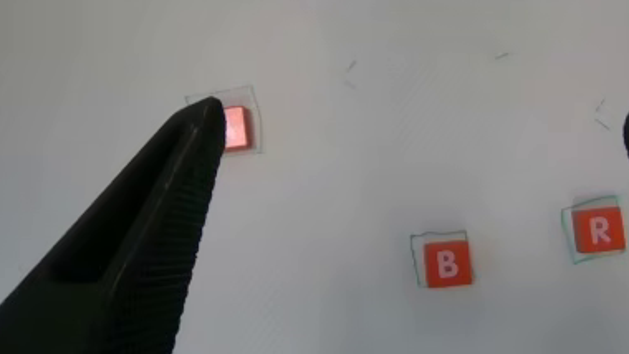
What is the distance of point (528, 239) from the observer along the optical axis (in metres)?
0.368

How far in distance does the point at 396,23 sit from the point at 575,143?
157 millimetres

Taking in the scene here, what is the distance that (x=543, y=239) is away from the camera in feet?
1.202

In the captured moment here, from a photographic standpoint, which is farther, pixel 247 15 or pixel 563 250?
pixel 247 15

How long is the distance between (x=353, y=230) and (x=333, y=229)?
0.014 meters

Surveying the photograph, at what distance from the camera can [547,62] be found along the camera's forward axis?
371mm

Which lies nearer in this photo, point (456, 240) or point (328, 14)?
point (456, 240)

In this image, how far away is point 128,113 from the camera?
403 mm

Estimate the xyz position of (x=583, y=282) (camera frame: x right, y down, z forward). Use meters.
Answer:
(0.190, 0.075, 0.362)

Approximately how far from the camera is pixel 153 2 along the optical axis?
0.405m

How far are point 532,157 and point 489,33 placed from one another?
97 mm

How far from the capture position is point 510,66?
37.4 cm

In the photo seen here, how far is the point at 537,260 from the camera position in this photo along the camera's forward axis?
36.6 centimetres

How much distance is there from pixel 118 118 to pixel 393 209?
20.9 centimetres

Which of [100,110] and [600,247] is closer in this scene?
[600,247]

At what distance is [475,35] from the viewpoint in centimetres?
37.8

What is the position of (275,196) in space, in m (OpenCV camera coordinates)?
(-0.026, 0.013, 0.388)

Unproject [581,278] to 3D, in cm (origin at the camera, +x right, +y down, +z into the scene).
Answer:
(18.9, 7.2, 36.2)

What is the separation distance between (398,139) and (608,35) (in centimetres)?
17.6

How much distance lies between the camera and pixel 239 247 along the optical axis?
0.389 metres

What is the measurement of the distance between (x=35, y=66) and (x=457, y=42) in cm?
31.1
